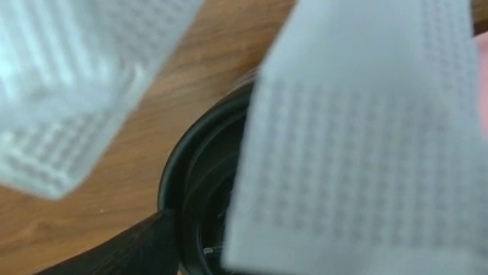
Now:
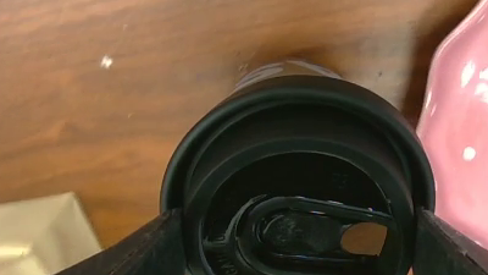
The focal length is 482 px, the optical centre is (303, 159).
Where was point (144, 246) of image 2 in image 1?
on the gripper
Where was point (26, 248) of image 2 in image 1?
out of view
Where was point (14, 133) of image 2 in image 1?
out of view
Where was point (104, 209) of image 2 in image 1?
out of view
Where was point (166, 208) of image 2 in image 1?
on the gripper
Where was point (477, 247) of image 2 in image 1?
on the gripper
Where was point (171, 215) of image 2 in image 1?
on the gripper
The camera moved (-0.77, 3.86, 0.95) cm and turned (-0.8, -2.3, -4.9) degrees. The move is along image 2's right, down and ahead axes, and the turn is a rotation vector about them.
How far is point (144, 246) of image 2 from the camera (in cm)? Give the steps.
In image 1: it moves with the camera, so can't triangulate
Depth ≈ 10.9 cm
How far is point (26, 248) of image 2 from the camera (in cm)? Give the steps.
In image 1: out of view, so can't triangulate
Depth ≈ 23.8 cm
